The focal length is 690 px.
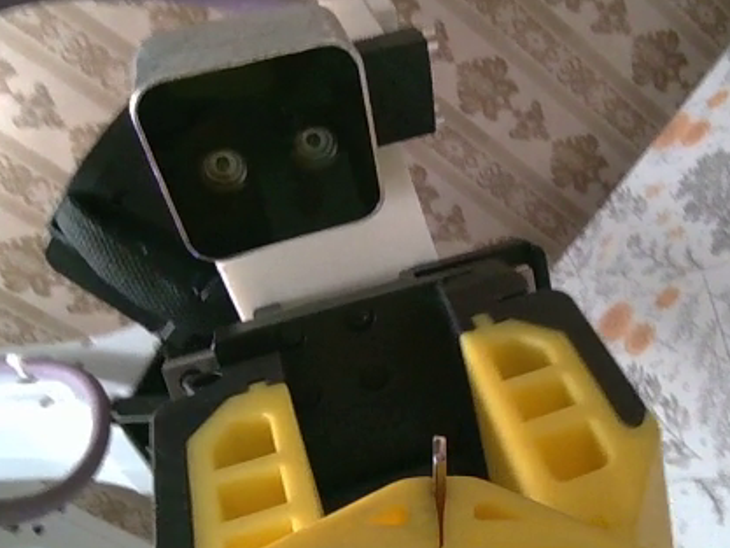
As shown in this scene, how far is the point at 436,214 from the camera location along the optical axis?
29.51 inches

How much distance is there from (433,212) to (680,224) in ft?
0.898

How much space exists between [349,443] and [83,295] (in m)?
0.648

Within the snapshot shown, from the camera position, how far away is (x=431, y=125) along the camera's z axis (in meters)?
0.144

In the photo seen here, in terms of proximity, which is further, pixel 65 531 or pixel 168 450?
pixel 65 531

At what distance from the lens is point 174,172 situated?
0.454 ft

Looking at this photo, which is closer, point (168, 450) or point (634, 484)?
point (634, 484)

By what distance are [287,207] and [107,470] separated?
196mm

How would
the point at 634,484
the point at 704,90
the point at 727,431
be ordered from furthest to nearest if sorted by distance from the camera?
the point at 704,90 > the point at 727,431 > the point at 634,484

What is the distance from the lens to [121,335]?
0.321 m

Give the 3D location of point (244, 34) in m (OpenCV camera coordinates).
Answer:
(-0.023, -0.047, 0.133)

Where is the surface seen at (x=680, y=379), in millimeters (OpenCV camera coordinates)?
(221, 74, 462)

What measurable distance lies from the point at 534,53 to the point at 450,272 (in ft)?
2.000

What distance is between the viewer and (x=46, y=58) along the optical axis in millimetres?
665

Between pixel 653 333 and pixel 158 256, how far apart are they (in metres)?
0.412

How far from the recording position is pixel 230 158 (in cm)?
13.9

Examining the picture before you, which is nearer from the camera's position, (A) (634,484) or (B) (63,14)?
(A) (634,484)

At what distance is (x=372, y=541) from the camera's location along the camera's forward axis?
0.074 metres

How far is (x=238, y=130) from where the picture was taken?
0.444 ft

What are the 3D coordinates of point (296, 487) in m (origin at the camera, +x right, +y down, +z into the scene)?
(-0.011, 0.036, 0.117)

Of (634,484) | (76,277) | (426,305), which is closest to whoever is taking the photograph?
(634,484)

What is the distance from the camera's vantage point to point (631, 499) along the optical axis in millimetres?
103

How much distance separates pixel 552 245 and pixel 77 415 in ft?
1.943
